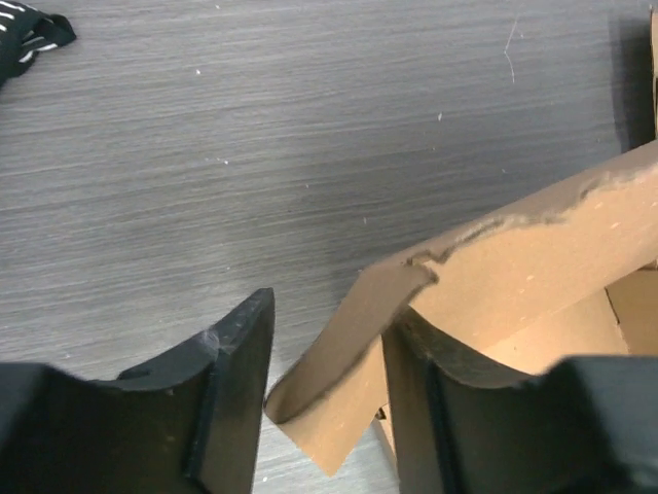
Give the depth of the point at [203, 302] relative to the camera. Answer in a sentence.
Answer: It's roughly 313 mm from the lens.
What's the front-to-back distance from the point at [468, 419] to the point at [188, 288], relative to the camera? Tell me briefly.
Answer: 254 mm farther.
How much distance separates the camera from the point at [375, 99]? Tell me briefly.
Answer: About 336 mm.
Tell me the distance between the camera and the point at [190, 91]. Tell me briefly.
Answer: Roughly 308 mm from the viewpoint.
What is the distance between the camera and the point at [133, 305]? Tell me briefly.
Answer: 304 mm.
